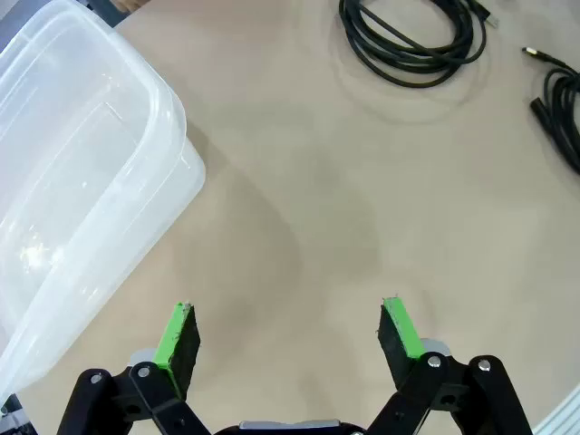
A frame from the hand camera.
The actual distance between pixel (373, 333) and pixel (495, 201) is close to six inches.
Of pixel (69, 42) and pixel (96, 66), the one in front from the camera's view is pixel (69, 42).
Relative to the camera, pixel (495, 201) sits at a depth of nine inches.
